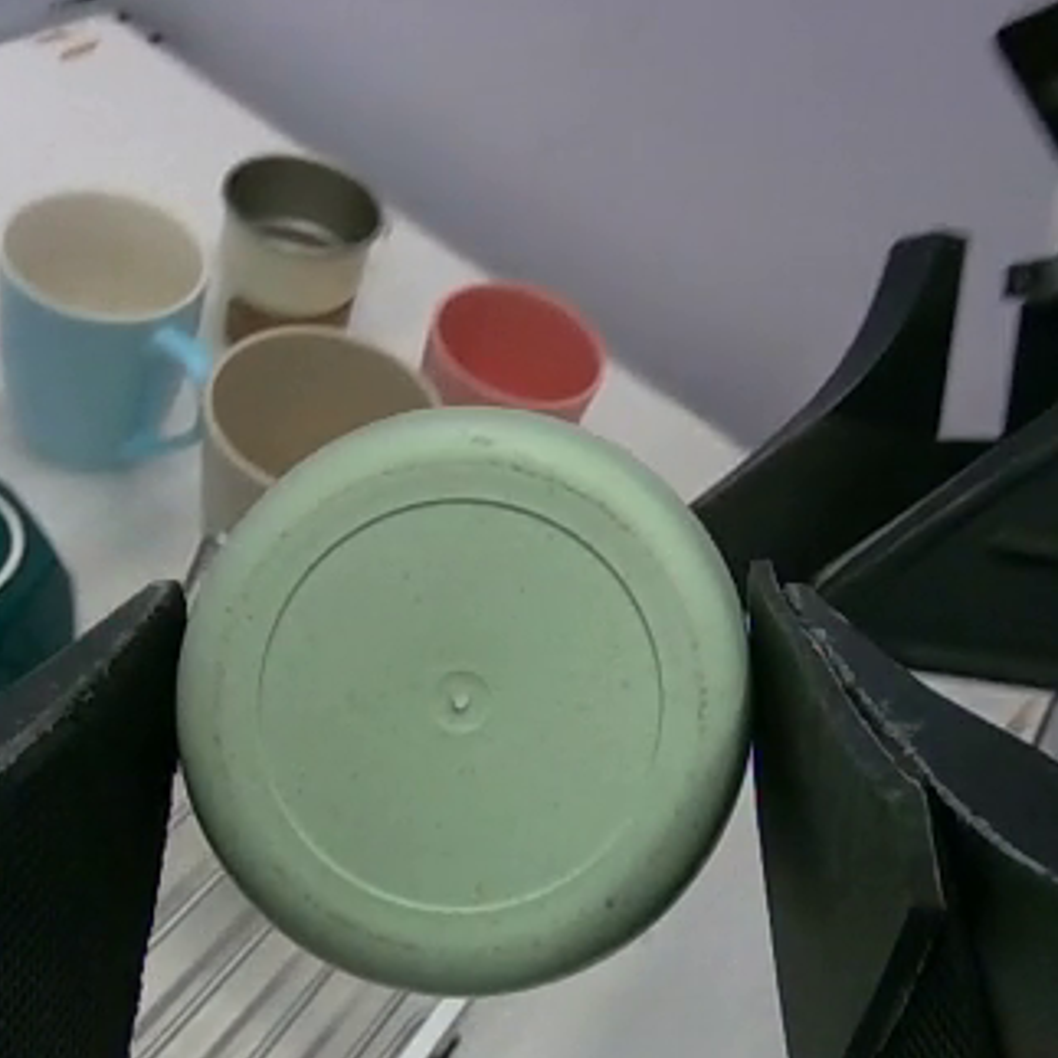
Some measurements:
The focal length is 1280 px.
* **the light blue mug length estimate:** 11.9 centimetres
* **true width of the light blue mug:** 7.8 centimetres
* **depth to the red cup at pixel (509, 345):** 59.0 centimetres
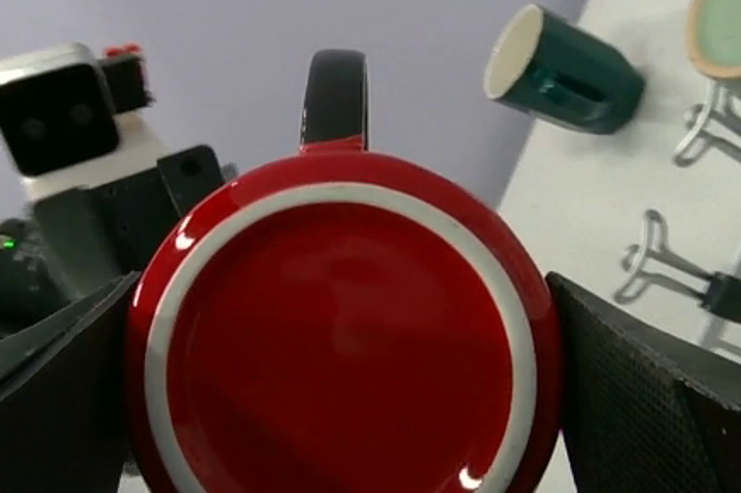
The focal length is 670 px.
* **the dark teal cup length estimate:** 12.7 centimetres
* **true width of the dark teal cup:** 7.4 centimetres
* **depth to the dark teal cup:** 51.7 centimetres
